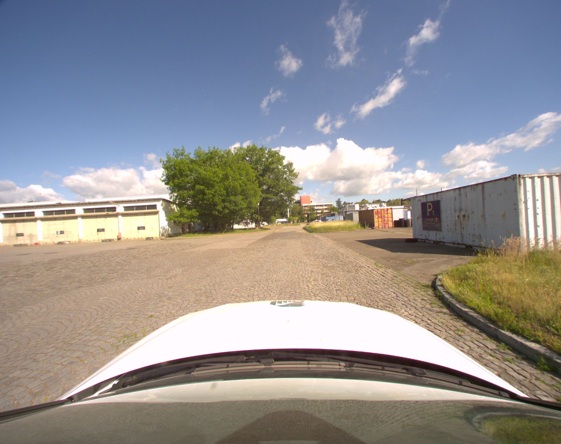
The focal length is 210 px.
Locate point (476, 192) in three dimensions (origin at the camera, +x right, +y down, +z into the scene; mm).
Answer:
(7384, -1079, 8093)

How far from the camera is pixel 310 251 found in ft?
35.9

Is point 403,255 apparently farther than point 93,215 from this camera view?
No

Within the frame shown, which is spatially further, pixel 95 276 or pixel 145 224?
pixel 145 224

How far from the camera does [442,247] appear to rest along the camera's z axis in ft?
31.1

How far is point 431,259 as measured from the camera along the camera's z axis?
23.5ft

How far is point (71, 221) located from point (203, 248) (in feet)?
99.3

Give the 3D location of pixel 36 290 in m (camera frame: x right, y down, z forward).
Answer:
(-6.79, 1.88, 5.75)

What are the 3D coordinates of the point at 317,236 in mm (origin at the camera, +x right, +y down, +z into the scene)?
(3424, 1591, 21801)

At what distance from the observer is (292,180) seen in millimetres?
43107

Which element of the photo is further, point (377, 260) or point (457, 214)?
point (457, 214)

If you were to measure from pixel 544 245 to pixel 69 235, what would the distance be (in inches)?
1787

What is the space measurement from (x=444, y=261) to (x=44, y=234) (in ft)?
153

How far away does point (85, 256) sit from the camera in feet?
43.2

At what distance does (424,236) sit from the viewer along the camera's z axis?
11.6 metres

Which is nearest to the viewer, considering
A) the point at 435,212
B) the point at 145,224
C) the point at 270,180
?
the point at 435,212

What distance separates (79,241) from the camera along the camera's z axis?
99.1 feet

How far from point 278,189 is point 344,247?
31.7 meters

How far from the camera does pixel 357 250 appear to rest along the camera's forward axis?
10.4 meters

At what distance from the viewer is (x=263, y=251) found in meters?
11.3

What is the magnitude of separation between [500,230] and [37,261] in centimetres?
2212

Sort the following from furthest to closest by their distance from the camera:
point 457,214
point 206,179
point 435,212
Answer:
point 206,179 → point 435,212 → point 457,214

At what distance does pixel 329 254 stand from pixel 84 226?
37.2 m
